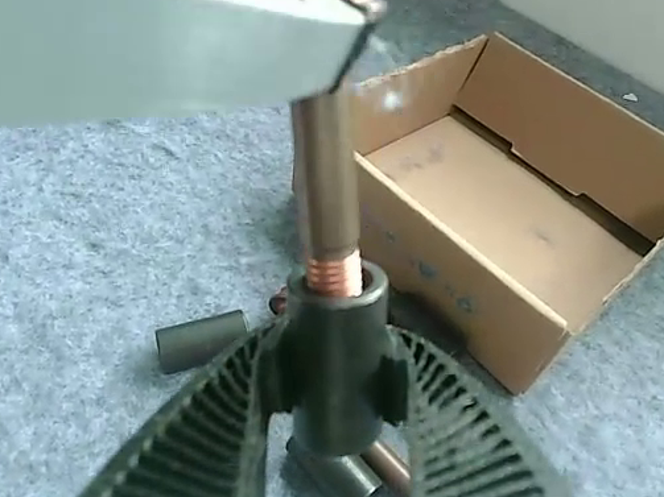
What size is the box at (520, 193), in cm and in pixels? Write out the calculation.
Physical span ≈ 16.3 cm
Edges: (388, 74), (622, 286)
Span in the image = √((622 − 388)² + (286 − 74)²) = 316 px
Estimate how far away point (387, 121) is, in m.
0.334
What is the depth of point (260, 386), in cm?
10.6
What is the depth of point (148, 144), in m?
0.318
